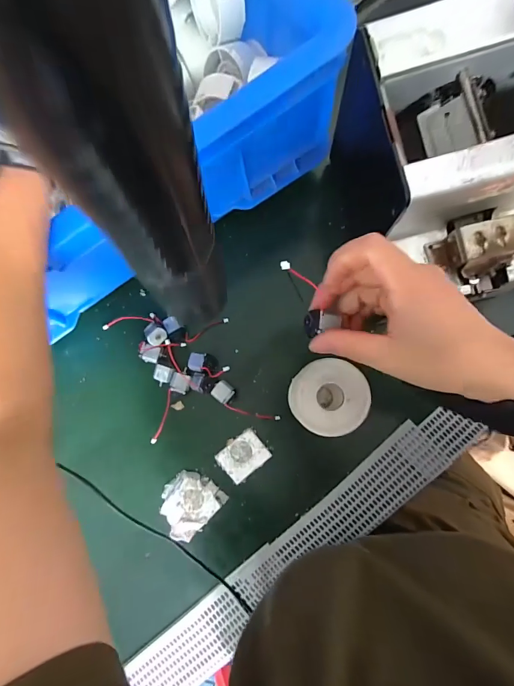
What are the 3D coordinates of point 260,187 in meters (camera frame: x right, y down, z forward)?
(0.002, -0.146, 0.346)

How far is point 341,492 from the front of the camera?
345 mm

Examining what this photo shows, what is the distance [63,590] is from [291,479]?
0.245m

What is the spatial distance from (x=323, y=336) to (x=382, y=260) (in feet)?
0.189

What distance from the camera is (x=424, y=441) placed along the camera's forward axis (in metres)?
0.344

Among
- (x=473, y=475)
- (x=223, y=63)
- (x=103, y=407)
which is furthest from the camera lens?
(x=473, y=475)

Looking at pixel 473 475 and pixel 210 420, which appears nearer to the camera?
pixel 210 420

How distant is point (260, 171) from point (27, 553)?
0.327m

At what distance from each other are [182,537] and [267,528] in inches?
3.40

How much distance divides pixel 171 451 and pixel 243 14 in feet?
1.275

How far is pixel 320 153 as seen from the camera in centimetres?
34.7

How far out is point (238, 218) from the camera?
0.389m

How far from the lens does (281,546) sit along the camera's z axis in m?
0.340

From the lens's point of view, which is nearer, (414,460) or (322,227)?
(414,460)

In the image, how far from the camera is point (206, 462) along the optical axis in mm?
358

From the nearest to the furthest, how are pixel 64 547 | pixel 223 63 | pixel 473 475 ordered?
pixel 64 547 → pixel 223 63 → pixel 473 475

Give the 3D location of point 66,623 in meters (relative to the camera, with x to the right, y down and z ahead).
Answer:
(-0.090, 0.132, 0.157)

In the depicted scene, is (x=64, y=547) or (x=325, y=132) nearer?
(x=64, y=547)

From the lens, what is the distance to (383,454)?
0.348 metres

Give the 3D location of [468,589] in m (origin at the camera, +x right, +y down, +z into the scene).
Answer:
(0.127, 0.149, 0.213)

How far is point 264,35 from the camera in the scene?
1.045 ft

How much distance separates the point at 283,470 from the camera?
366 millimetres

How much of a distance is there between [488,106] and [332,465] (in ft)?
1.156
